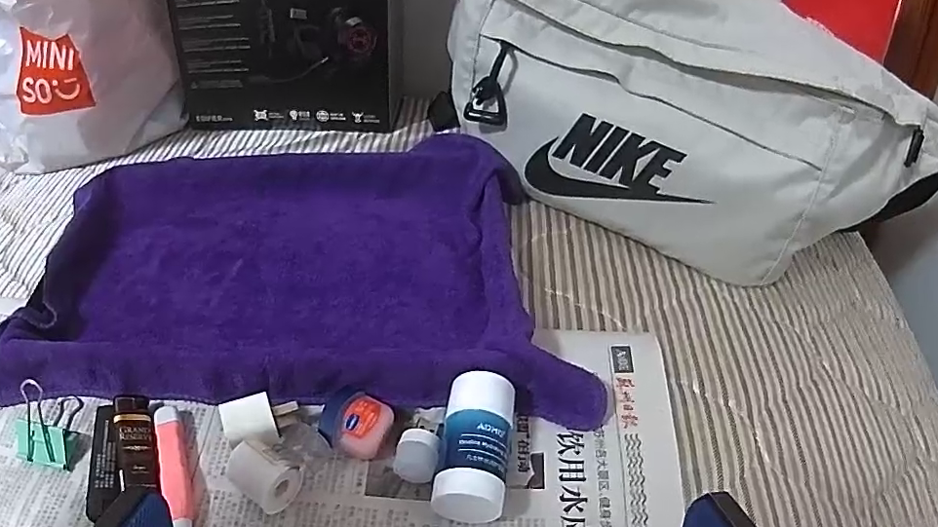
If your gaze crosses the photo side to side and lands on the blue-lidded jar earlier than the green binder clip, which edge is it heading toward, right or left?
left
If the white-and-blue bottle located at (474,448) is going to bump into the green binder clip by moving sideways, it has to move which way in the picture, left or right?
left
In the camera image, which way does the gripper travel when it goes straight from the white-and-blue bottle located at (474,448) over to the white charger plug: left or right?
left
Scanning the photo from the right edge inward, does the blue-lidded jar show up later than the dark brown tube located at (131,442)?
no
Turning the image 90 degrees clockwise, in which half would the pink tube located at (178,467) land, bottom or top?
top
